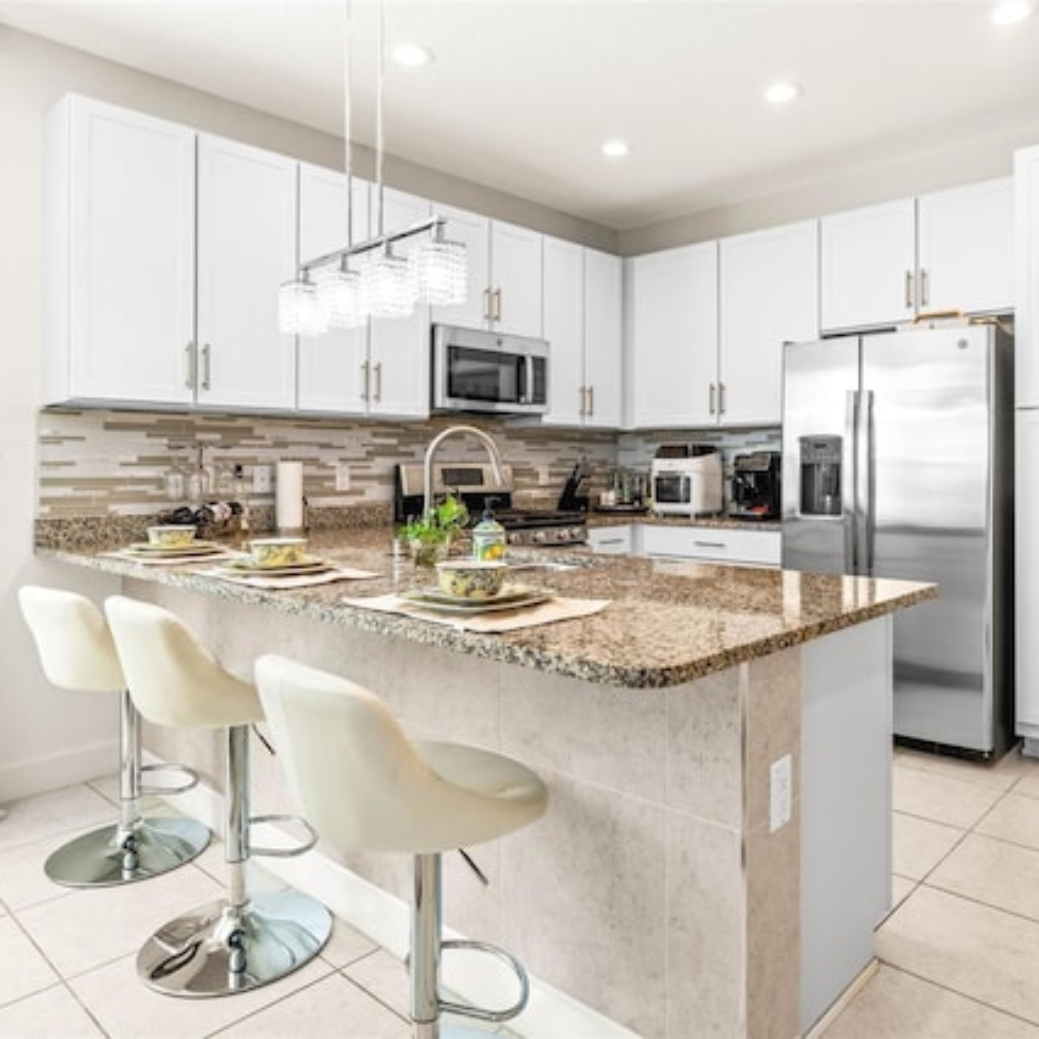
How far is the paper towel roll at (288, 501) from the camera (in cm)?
362.7
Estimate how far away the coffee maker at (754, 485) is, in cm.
453.9
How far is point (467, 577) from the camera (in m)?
1.648
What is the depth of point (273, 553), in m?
2.229
